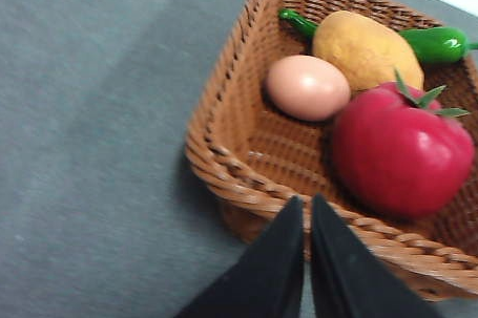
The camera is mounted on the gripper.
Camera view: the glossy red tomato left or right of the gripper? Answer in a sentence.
With respect to the fingers, the glossy red tomato is located on the right.
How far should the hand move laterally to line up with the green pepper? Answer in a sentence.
Lining my fingers up with the green pepper takes a sideways move of 11.3 centimetres right.
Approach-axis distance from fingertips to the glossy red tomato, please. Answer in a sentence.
Counting only the direction the gripper points, the glossy red tomato is ahead of the jaw tips by 12.0 centimetres.
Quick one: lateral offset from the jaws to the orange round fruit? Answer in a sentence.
The left-right offset of the orange round fruit with respect to the end effector is 4.3 centimetres right.
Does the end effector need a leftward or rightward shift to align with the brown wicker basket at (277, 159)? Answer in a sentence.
To grasp the brown wicker basket, the jaws have to slide left.
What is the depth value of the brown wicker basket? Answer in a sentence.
Looking through the camera, the brown wicker basket is about 29.6 centimetres away.
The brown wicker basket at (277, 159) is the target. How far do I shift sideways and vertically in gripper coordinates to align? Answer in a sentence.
Aligning the claw with the brown wicker basket at (277, 159) in the gripper frame takes 1.9 centimetres left and 7.0 centimetres down.
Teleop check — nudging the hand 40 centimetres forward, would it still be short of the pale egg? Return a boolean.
False
